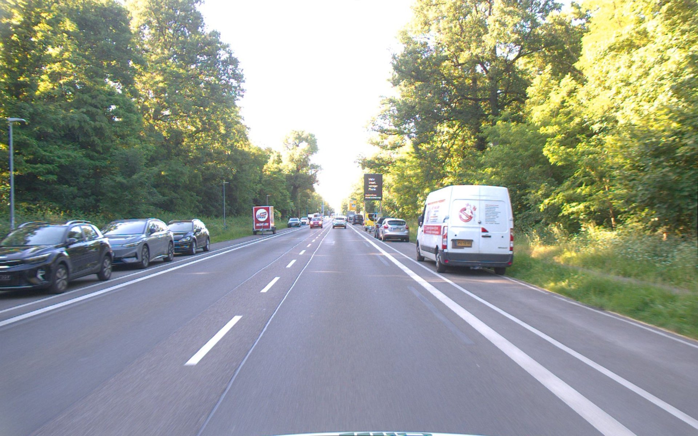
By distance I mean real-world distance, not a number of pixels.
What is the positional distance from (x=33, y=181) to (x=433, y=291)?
29.5 meters

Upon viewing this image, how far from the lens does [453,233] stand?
640 inches

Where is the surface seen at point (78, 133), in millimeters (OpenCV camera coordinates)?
(-16983, -4747, 36117)

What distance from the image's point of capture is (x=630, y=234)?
20864 mm

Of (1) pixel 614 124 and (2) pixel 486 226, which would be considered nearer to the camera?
(2) pixel 486 226

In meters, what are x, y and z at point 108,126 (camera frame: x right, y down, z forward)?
(-16.22, -5.52, 38.59)

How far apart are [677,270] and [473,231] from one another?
533 centimetres

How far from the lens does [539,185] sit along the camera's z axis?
29.0 meters

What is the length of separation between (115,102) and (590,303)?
34.4 meters

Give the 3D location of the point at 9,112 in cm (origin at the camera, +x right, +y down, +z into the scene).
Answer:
(-1912, -541, 3249)

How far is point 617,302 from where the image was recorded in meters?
11.1

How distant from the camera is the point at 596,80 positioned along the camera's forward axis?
3704cm

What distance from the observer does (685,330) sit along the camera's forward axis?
28.0 feet

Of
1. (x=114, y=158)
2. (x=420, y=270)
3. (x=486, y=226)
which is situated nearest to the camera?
(x=486, y=226)

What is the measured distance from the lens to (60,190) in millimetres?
32700

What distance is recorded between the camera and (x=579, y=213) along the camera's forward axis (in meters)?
25.6

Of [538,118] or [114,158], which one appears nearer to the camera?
[538,118]

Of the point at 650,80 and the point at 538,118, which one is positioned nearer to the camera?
the point at 650,80

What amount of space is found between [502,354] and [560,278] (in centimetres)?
830

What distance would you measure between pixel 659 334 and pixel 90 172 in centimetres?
3453

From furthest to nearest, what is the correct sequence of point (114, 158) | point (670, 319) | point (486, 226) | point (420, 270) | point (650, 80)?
point (114, 158)
point (650, 80)
point (420, 270)
point (486, 226)
point (670, 319)

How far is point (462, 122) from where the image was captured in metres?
47.4

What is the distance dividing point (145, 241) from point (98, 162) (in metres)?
21.2
